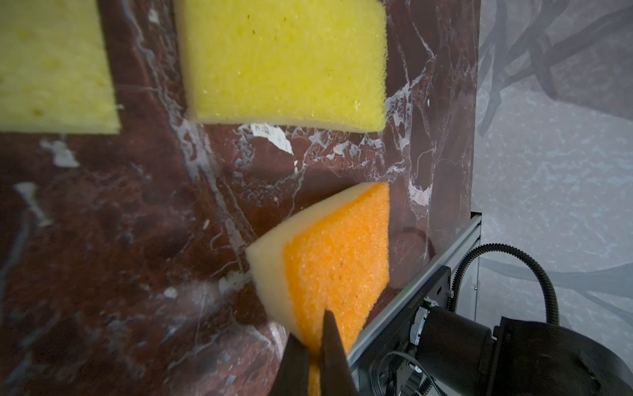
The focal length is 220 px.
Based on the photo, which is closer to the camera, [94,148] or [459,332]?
[94,148]

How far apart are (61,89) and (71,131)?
0.011 meters

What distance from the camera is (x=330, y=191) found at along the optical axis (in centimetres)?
14.6

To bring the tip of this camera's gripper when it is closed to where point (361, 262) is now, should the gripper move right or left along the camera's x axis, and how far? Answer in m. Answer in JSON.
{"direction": "right", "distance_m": 0.024}

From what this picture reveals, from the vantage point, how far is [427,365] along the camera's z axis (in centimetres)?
22.0

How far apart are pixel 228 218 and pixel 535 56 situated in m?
0.530

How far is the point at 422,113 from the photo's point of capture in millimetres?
233

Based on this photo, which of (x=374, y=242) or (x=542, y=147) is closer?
(x=374, y=242)

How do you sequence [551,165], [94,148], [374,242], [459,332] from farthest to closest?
[551,165] → [459,332] → [374,242] → [94,148]

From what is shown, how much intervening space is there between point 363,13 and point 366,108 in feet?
0.156

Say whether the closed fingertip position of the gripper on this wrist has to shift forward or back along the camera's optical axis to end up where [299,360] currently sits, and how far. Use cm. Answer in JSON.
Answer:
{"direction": "back", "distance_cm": 2.8}

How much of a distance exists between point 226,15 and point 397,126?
0.532 ft

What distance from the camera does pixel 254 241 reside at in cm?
11.1

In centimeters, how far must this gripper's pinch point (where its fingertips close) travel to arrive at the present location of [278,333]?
4.4

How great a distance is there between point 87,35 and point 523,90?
21.43 inches

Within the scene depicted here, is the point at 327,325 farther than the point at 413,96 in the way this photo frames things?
No

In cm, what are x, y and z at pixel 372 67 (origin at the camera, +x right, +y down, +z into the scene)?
(3.4, -7.3, 13.3)

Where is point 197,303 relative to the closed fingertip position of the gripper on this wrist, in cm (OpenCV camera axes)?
(-5.1, -0.7, 0.0)

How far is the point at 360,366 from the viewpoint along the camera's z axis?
182 mm

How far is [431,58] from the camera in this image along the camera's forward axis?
0.238 meters

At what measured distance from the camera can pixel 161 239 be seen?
8.5 centimetres

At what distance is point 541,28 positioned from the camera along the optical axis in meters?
0.354

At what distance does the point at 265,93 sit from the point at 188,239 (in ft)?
0.210

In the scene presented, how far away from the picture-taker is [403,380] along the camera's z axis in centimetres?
22.2

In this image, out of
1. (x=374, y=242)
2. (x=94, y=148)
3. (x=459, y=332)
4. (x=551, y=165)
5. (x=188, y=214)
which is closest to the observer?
(x=94, y=148)

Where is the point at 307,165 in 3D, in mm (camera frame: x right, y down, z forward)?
(-4, -18, 131)

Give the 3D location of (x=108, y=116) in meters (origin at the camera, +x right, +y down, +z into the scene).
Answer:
(-0.057, -0.021, 0.061)
